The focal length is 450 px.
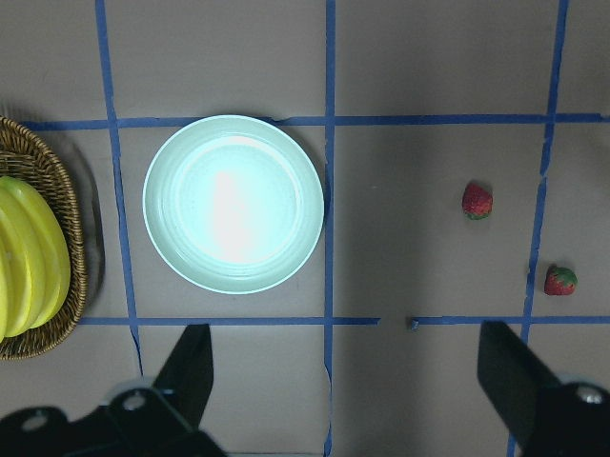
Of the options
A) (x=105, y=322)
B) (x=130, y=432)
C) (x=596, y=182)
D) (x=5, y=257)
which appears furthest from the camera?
(x=105, y=322)

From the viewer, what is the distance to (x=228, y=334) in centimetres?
54.2

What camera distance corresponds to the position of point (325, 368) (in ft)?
1.81

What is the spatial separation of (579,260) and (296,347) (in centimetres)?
34.9

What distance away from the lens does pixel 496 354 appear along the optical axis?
0.13m

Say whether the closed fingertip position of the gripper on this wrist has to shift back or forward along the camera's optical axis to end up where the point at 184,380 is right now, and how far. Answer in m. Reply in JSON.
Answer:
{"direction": "back", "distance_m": 0.046}

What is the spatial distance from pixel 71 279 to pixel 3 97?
0.21m

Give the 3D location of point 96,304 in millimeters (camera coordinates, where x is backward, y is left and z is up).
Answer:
(-535, 260, -93)

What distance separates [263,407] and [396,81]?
423 millimetres

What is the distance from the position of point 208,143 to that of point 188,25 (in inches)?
4.77

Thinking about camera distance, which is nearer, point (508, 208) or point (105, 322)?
point (508, 208)

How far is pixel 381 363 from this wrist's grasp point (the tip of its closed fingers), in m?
0.42

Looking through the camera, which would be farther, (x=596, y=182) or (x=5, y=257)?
(x=596, y=182)

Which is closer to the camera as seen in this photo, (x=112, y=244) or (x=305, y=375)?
(x=112, y=244)

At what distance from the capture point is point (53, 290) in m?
0.47

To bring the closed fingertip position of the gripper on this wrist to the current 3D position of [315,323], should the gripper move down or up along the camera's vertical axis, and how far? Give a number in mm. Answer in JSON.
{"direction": "down", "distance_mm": 78}

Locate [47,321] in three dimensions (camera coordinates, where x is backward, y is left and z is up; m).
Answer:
(-0.491, 0.294, -0.105)

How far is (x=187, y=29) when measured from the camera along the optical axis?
0.46 m

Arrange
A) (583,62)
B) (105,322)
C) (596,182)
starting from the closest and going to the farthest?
(583,62)
(596,182)
(105,322)

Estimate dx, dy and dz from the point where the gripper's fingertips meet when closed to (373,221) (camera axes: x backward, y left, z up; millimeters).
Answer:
(-347, -57, 45)

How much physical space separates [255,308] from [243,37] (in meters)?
0.30

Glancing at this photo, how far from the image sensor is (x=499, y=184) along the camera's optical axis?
1.626ft

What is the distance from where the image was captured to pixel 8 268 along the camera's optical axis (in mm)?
414

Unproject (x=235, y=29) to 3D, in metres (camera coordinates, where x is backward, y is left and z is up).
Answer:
(-0.459, 0.079, 0.204)

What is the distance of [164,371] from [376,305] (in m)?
0.44

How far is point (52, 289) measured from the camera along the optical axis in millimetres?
473

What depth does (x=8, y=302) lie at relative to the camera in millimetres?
412
